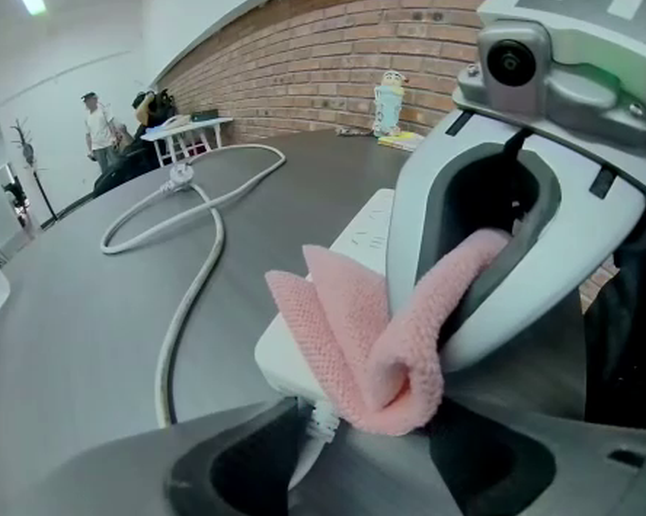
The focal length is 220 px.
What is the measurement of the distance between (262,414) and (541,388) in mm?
169

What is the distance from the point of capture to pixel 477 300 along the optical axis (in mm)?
73

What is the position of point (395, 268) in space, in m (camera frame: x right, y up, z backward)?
(0.034, -0.004, -0.102)

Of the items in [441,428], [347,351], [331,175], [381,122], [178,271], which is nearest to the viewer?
[441,428]

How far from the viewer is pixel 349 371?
9.0cm

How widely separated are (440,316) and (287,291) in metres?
0.08

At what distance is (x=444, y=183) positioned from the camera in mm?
98

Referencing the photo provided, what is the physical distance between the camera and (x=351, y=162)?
1.458ft

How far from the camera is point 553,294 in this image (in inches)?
2.11

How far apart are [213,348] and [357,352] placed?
9.6 cm

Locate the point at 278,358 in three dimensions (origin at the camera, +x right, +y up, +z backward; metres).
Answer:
(-0.022, -0.046, -0.096)

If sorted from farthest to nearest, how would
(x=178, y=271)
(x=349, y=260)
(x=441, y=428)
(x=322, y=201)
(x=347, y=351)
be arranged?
1. (x=322, y=201)
2. (x=178, y=271)
3. (x=349, y=260)
4. (x=347, y=351)
5. (x=441, y=428)

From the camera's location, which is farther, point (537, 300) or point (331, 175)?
point (331, 175)

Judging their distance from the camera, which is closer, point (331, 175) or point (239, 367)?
point (239, 367)

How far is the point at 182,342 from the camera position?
5.27 inches

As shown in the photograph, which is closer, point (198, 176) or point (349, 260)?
point (349, 260)

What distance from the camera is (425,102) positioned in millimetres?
663

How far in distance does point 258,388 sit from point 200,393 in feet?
0.12

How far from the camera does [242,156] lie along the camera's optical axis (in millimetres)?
502

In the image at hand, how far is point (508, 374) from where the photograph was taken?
0.10m

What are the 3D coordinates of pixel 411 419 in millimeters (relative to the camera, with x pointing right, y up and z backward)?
(31, -59, -63)

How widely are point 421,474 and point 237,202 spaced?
330mm

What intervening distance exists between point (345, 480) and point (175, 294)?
0.584 ft
